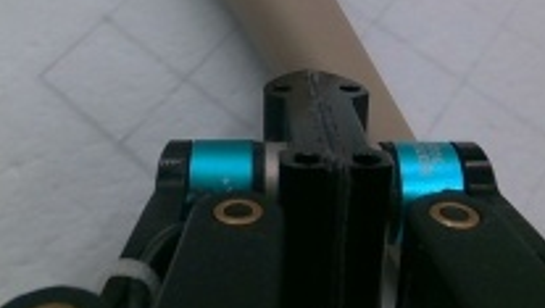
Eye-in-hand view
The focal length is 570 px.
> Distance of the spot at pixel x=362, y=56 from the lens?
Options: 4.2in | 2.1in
4.2in
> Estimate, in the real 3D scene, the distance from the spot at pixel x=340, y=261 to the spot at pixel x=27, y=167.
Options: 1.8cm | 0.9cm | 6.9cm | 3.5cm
6.9cm
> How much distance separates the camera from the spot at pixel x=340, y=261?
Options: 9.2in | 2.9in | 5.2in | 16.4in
2.9in
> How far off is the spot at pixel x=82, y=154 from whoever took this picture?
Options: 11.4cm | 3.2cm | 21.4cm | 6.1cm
11.4cm
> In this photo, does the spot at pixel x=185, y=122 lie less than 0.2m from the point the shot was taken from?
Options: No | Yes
Yes
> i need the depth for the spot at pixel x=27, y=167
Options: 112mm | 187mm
112mm
